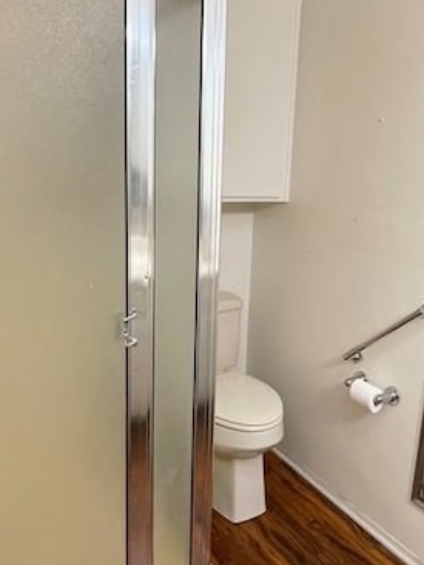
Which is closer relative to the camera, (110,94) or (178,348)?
(110,94)

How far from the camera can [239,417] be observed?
2.13 meters

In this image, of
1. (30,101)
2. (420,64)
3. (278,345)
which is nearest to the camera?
(30,101)

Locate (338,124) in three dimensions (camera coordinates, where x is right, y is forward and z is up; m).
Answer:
(0.53, 2.20, 0.65)

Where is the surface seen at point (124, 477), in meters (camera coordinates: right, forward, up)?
(-0.24, 1.55, -0.54)

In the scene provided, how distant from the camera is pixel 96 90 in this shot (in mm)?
1294

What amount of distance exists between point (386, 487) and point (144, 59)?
1.76 meters

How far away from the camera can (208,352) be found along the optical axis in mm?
1621

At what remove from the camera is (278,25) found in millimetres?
2335

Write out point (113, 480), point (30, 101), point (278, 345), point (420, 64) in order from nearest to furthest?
point (30, 101) < point (113, 480) < point (420, 64) < point (278, 345)

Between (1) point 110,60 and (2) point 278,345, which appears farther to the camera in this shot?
(2) point 278,345

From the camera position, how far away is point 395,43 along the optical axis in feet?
6.25

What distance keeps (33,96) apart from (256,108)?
1.32 metres

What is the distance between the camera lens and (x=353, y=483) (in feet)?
7.41

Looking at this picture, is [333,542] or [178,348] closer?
[178,348]

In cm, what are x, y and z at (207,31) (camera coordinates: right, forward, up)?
(-1, 142, 66)

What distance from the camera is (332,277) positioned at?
7.52 feet

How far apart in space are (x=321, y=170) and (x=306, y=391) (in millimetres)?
1006

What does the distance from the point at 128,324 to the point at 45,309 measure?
8.5 inches

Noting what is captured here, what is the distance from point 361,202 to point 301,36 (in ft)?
2.74

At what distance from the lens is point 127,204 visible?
1383 millimetres

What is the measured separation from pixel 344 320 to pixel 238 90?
3.53ft

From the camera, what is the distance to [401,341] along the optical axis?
1987 millimetres
